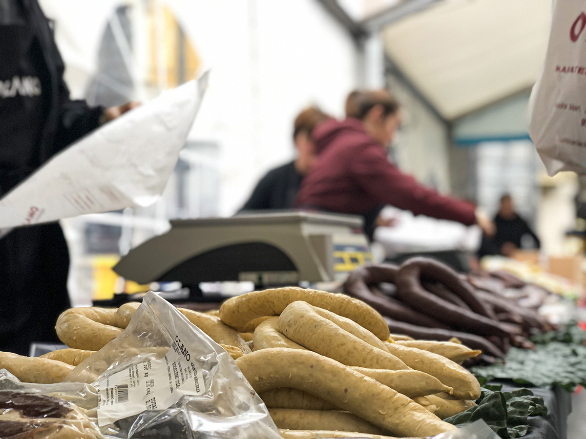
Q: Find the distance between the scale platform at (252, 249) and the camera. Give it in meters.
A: Maybe 1.222 m.
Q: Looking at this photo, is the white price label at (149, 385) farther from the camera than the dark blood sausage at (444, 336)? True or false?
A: false
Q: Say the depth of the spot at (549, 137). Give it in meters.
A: About 0.994 m from the camera.
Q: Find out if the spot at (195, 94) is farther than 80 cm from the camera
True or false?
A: true
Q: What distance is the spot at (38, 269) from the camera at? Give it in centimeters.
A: I'd say 125.9 cm.
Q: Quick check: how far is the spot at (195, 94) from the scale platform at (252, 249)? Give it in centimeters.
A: Just about 24.1 cm.
